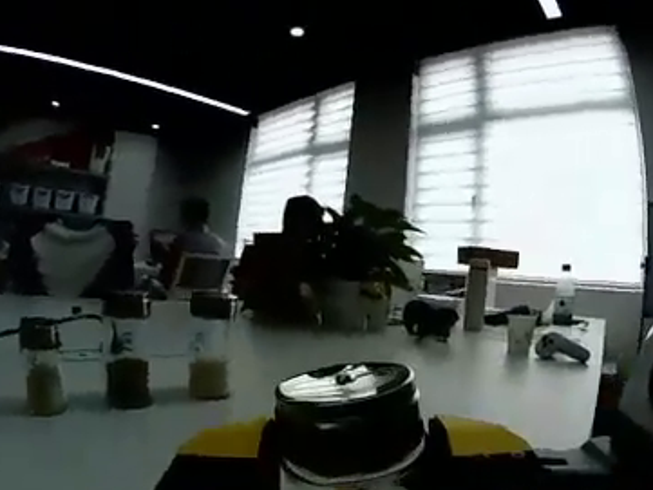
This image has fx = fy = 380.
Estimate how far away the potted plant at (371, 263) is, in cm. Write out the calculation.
True size: about 21.8 cm
Endpoints: (322, 262), (401, 264)
Size in pixels = sqrt((401 - 322)^2 + (264 - 262)^2) = 79 px
Depth = focal length * true size / size in pixels = 380 * 21.8 / 79 = 104.9 cm
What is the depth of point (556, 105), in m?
2.161
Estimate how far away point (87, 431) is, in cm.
24.5
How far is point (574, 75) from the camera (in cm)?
206.8
